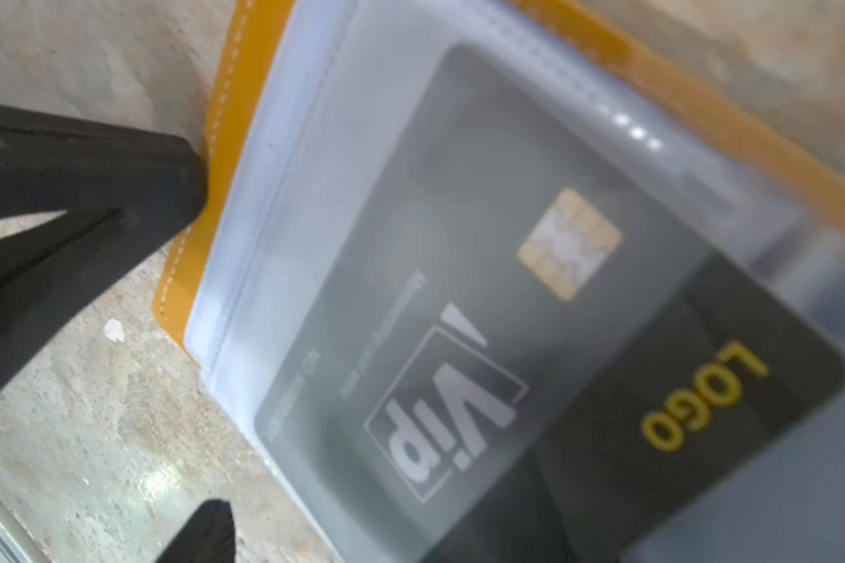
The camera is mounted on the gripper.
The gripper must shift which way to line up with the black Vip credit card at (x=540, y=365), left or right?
Right.
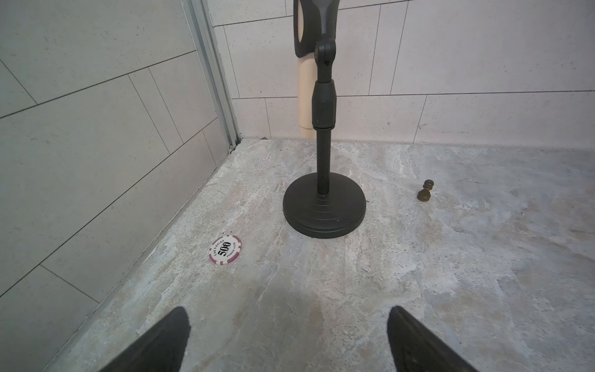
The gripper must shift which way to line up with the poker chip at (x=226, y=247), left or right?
Left.
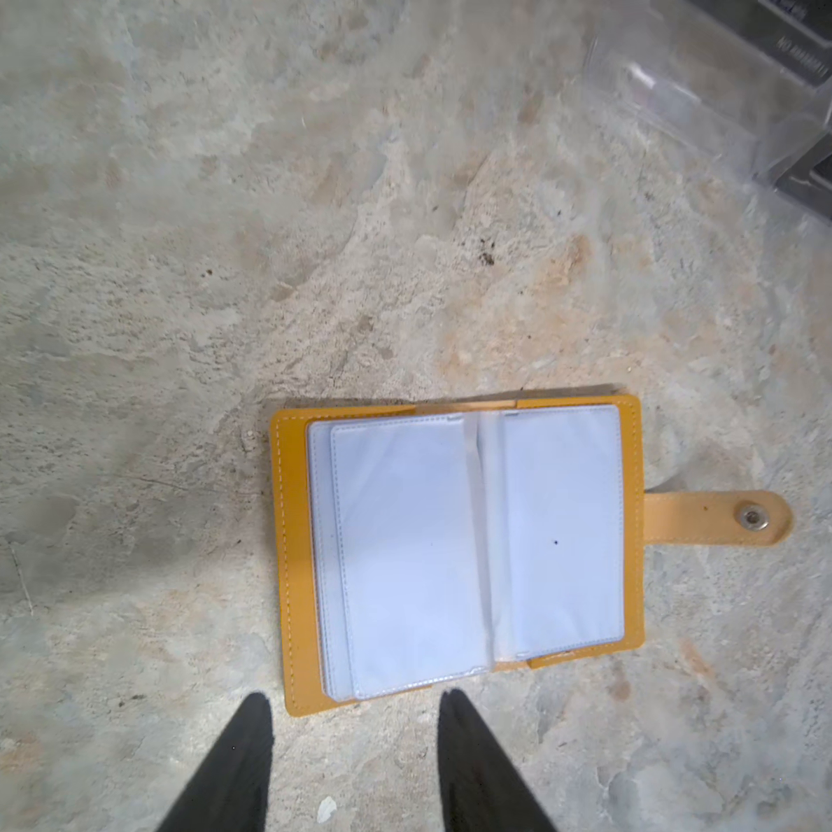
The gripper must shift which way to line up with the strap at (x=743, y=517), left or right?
Right.
